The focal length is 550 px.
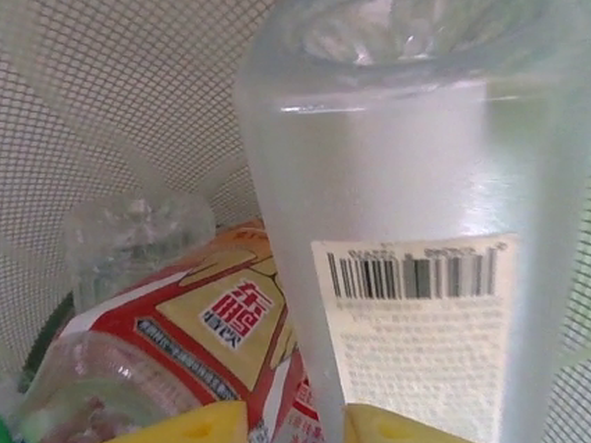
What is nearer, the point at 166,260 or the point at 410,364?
the point at 410,364

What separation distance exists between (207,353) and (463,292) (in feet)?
0.218

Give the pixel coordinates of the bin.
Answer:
(14, 67)

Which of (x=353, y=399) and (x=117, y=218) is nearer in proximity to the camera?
(x=353, y=399)

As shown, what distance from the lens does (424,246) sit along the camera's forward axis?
9.0 centimetres

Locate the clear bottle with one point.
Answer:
(417, 220)

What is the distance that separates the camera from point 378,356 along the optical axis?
104 mm

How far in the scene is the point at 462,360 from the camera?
0.335ft

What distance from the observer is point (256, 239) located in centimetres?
20.5

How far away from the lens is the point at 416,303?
0.096m

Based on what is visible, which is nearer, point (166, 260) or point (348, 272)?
point (348, 272)

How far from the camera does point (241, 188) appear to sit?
0.240 metres

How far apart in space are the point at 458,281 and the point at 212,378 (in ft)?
0.214

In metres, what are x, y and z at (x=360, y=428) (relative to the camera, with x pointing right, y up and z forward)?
(0.010, -0.031, 0.080)

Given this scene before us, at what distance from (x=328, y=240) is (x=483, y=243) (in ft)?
0.083

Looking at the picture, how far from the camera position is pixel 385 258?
92 millimetres

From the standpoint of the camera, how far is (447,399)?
0.107 meters

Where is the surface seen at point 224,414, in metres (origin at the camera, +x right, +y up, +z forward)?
(-0.011, -0.030, 0.083)

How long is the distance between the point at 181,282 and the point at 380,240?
78 mm
